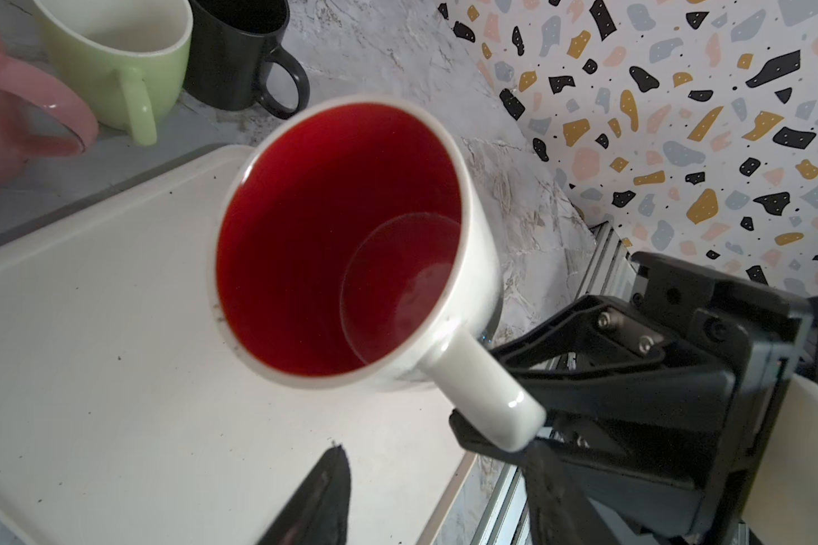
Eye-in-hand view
Report the green mug's offset above or below the gripper's aim line in the end effector's frame. Up: 11.2 centimetres.
How far ahead of the fingertips, along the approach axis, is the green mug? 25.5 centimetres.
Need the left-right offset of the green mug wrt the fingertips. Left: 23.0 centimetres.
